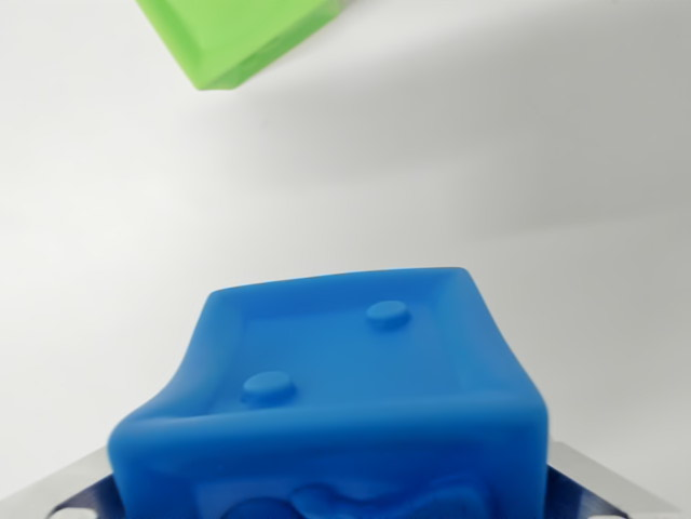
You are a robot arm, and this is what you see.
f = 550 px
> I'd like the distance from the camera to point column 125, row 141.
0.230 meters
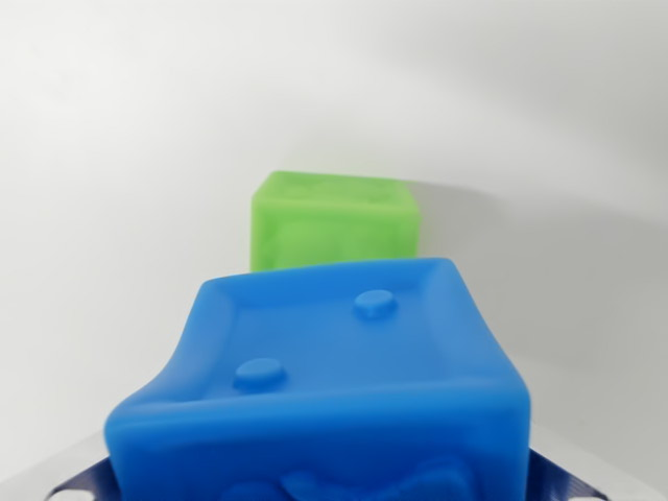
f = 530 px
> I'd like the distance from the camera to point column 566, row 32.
0.194 meters
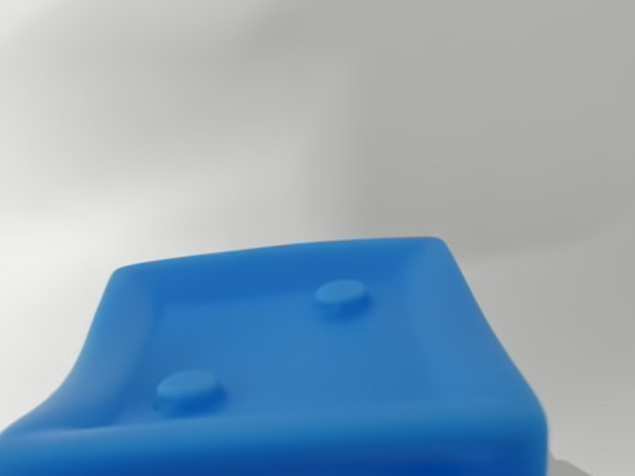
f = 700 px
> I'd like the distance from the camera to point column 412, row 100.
0.168 meters
